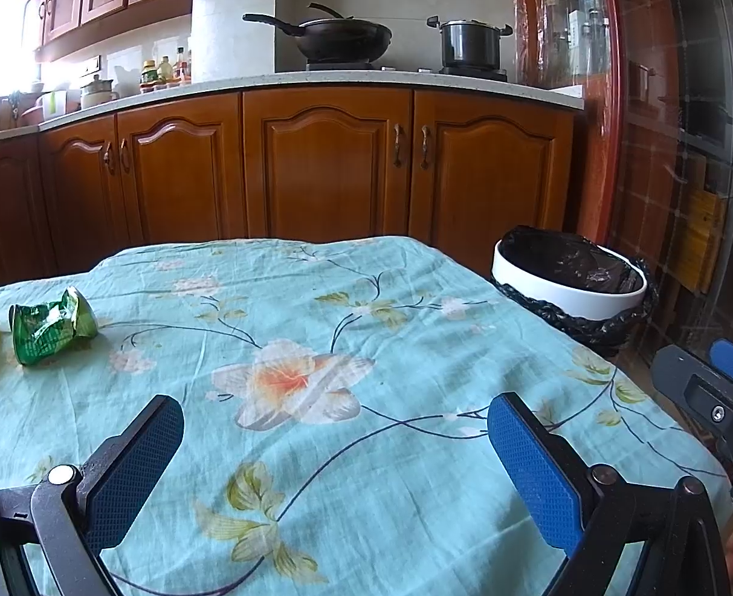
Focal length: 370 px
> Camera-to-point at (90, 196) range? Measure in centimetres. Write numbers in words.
ninety-eight centimetres
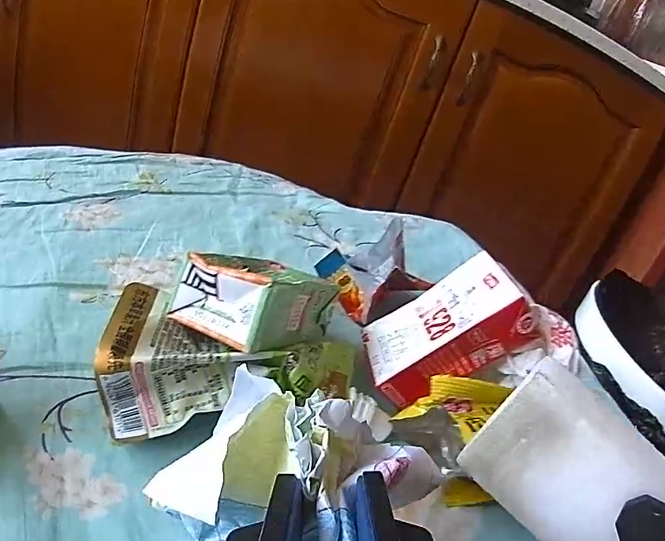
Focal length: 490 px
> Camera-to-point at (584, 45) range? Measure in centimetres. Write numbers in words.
seventy-three centimetres
